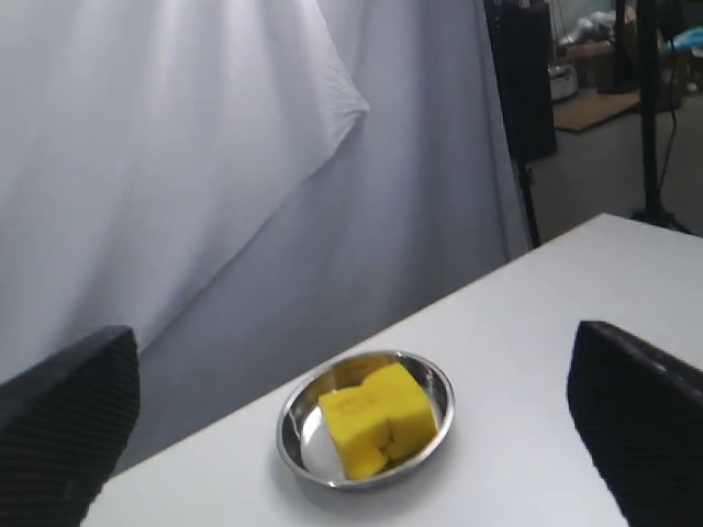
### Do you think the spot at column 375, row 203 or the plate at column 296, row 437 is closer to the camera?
The plate at column 296, row 437

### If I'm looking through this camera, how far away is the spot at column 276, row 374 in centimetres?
135 cm

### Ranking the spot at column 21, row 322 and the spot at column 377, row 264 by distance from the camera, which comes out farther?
The spot at column 377, row 264

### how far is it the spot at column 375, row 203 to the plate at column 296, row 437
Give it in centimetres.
75 cm

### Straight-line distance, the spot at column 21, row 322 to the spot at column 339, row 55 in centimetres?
86 cm

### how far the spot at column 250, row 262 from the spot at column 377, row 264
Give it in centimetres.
34 cm

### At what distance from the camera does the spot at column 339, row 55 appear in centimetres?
123 cm

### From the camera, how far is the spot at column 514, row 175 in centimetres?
154 cm

